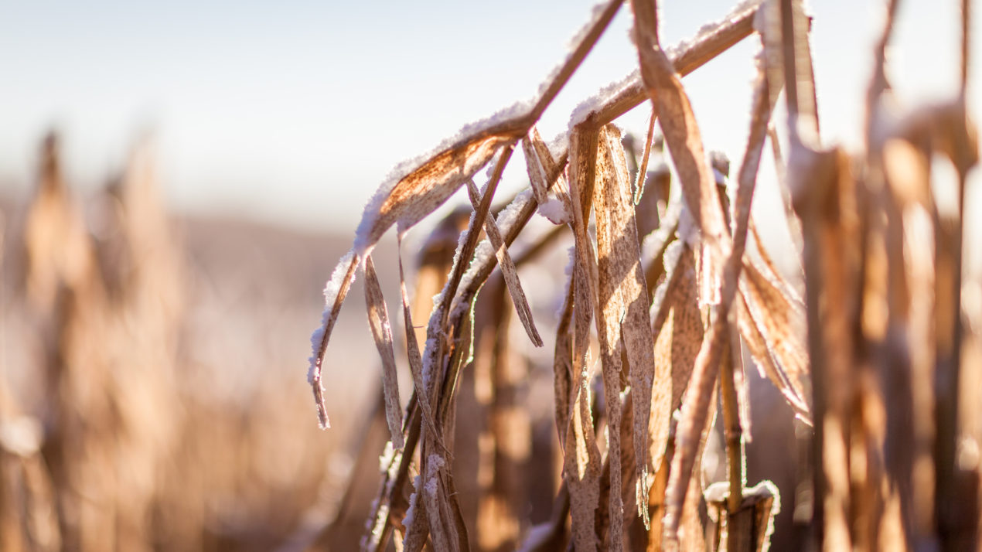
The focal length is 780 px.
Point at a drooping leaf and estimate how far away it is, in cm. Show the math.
Location: (383, 351)
Opposite edges: (369, 254), (399, 449)
Span in pixels = √((399 − 369)² + (449 − 254)²) = 197 px
Actual span ≈ 9.6 cm
Distance from the camera = focal length × actual span / span in pixels = 780 × 9.6 / 197 = 38.0 cm
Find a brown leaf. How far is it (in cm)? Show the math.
Location: (624, 301)
Opposite edges: (609, 124), (644, 519)
Span in pixels = √((644 − 609)² + (519 − 124)²) = 397 px
Actual span ≈ 19.1 cm
Distance from the camera = focal length × actual span / span in pixels = 780 × 19.1 / 397 = 37.5 cm
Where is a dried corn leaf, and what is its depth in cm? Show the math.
Location: (719, 311)
Opposite edges: (668, 540), (762, 72)
Span in pixels = √((762 − 668)² + (540 − 72)²) = 477 px
Actual span ≈ 19.5 cm
Distance from the camera = focal length × actual span / span in pixels = 780 × 19.5 / 477 = 31.9 cm
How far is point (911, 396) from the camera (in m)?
0.272
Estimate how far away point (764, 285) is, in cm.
39.7
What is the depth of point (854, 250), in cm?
27.7
